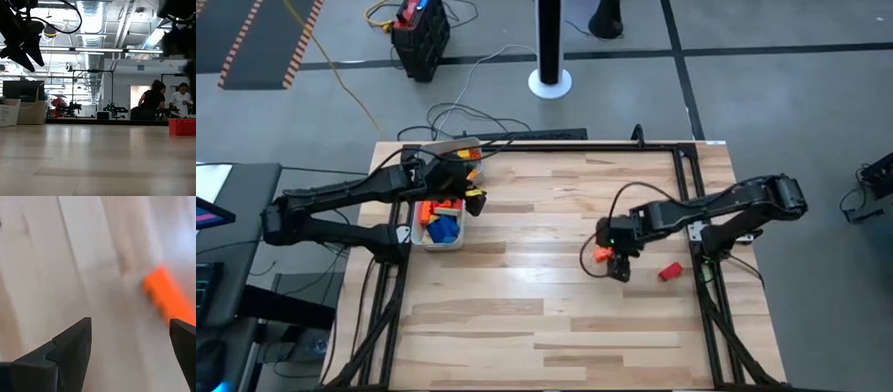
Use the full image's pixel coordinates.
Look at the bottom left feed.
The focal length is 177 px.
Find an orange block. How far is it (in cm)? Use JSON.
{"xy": [172, 299], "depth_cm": 17.4}
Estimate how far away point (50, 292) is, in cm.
19.8
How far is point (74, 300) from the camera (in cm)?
19.4
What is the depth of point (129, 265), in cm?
17.9
